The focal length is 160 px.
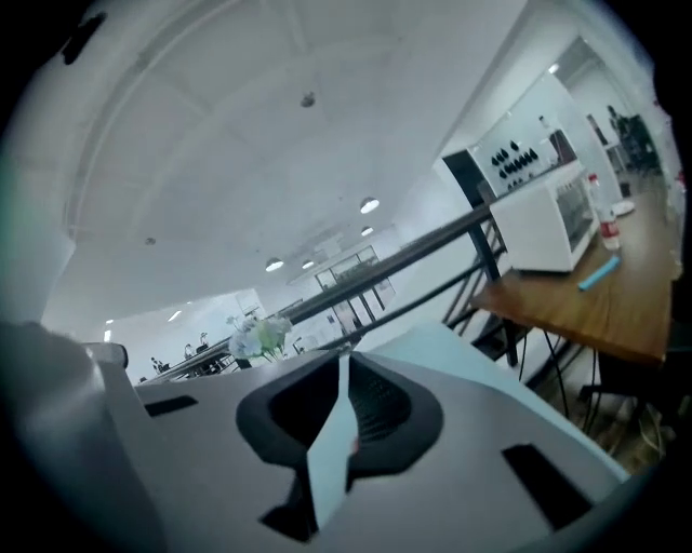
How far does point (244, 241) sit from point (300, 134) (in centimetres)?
312.8

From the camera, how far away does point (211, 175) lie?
200.4 cm

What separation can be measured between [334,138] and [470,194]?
3.203 metres

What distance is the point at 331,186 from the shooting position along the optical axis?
4047mm

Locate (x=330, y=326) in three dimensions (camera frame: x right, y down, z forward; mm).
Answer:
(-819, 2613, 7907)

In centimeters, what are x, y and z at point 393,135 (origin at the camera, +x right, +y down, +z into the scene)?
(102.7, -309.0, 290.1)

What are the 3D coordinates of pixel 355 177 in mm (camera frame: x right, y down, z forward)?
(233, -2672, 4102)

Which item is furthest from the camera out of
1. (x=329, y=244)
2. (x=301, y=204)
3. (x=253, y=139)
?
(x=329, y=244)

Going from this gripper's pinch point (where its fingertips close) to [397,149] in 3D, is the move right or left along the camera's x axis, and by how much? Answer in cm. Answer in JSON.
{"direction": "right", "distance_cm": 120.1}

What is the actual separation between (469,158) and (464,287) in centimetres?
329.5

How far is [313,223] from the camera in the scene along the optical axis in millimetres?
5306

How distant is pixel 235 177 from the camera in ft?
7.729

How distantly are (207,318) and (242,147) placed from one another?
674.1 centimetres

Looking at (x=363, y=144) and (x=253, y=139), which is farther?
(x=363, y=144)

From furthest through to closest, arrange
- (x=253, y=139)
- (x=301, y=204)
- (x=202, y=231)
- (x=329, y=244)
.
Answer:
1. (x=329, y=244)
2. (x=301, y=204)
3. (x=202, y=231)
4. (x=253, y=139)

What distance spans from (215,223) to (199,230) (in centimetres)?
39.5

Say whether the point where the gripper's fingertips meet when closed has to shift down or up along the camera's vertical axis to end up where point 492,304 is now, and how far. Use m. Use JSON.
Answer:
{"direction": "down", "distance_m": 0.048}

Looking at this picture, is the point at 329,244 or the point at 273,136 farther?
the point at 329,244

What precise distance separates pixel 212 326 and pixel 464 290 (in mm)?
8263

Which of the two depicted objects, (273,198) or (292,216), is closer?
(273,198)

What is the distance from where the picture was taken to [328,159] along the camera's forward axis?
3125 mm

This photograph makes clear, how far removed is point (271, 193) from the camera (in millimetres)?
3267

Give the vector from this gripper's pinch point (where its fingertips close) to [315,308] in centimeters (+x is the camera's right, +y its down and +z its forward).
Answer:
(-13.7, 10.2, 62.2)

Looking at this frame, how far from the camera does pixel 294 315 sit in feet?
2.409

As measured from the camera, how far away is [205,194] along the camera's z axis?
7.367 ft

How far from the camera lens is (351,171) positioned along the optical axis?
3.806m

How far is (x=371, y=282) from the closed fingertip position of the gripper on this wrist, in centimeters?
63.7
